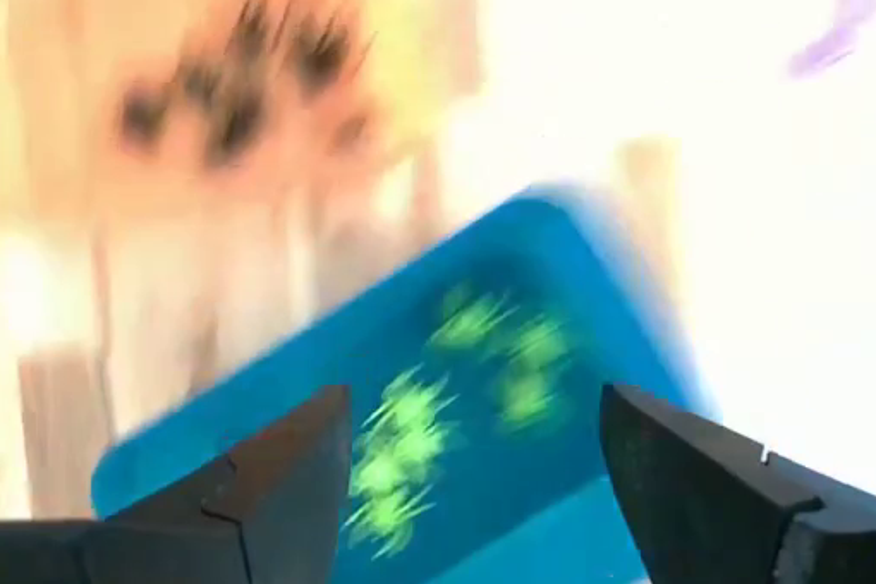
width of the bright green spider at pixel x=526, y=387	0.9in
